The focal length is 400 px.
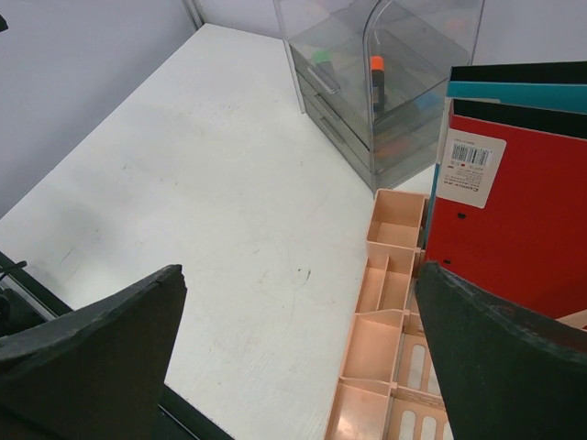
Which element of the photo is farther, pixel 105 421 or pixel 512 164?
pixel 512 164

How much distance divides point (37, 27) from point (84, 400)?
2.953 ft

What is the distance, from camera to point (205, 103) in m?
0.85

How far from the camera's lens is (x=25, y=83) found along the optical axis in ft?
2.54

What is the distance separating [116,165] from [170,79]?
0.26m

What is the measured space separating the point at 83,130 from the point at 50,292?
399 mm

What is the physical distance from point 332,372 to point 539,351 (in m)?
0.47

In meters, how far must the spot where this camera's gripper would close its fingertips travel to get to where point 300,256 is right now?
0.46

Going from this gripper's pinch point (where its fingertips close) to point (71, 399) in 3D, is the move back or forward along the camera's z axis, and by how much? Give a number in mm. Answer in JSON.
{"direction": "back", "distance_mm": 73}

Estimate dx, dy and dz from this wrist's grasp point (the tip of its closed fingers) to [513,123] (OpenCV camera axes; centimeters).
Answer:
(15.9, -9.0, 13.7)

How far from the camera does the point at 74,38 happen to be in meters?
0.81

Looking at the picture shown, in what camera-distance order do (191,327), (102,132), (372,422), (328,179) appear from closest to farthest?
(372,422)
(191,327)
(328,179)
(102,132)

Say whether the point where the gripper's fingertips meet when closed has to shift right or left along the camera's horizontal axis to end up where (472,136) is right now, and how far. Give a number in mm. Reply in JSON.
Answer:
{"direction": "right", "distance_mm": 131}

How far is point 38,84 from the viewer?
0.79m

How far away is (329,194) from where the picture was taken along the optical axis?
0.66 m

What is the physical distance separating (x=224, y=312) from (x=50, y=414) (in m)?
0.53

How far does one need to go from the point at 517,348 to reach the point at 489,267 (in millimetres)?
361

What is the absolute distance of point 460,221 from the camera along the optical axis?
0.37 m

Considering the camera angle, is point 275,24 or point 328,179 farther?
point 275,24

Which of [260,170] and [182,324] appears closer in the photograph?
[182,324]

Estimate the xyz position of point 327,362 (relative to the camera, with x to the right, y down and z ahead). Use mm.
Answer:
(45, 187, 515)

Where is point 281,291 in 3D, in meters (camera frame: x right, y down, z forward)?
(-0.018, 0.106, 0.582)

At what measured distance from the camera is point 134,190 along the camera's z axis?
2.476 ft

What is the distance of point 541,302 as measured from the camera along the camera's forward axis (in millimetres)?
410

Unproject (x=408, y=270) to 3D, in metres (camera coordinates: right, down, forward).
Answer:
(0.153, 0.068, 0.520)

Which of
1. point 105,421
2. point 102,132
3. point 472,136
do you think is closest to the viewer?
point 105,421

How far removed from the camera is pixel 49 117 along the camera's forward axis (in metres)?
0.83
